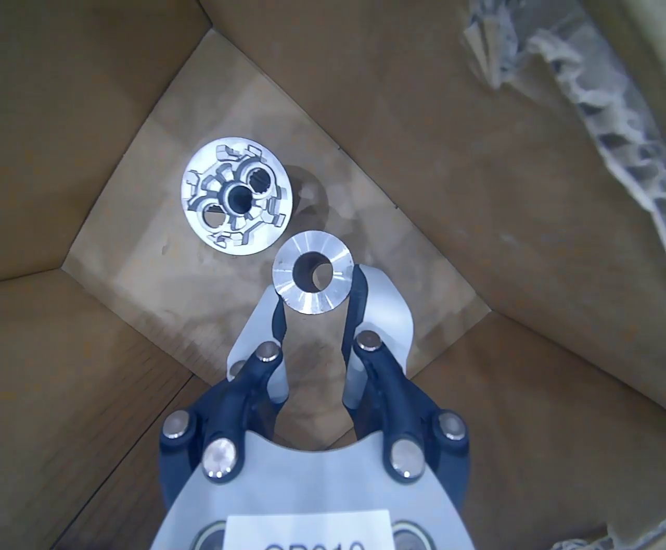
For the slotted metal disc at (234,207) versus the point at (452,253), the deeper object is the point at (452,253).
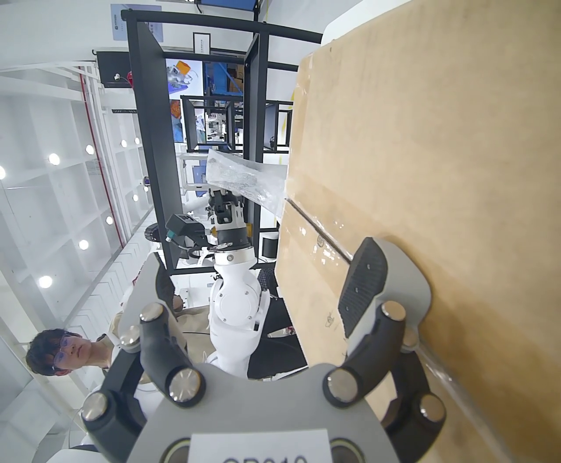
For the point at (350,40) versus the brown cardboard box at (416,176), the deeper object is the point at (350,40).
